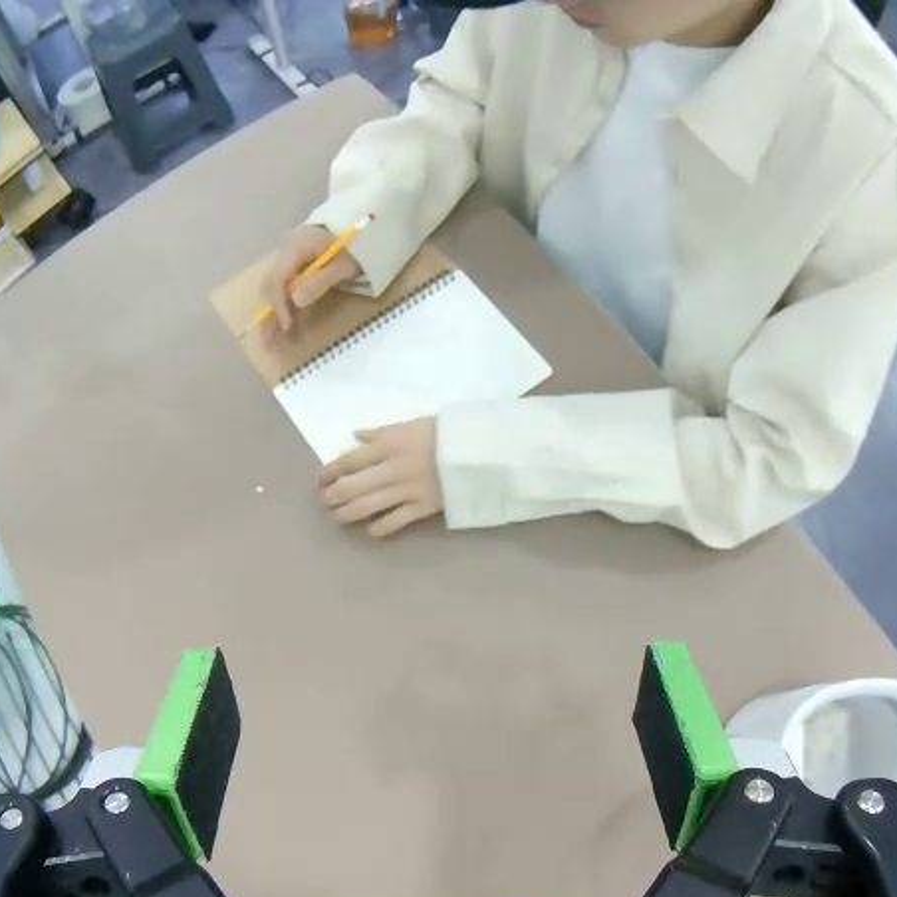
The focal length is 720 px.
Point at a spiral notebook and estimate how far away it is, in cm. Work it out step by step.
Location: (399, 356)
Opposite edges: (260, 373), (485, 295)
Span in the image = √((485 − 260)² + (373 − 295)²) = 238 px
Actual span ≈ 21.9 cm
Depth = focal length × actual span / span in the image = 720 × 21.9 / 238 = 66.3 cm
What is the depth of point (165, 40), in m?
1.504
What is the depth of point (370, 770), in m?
0.522
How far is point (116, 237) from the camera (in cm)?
68.1
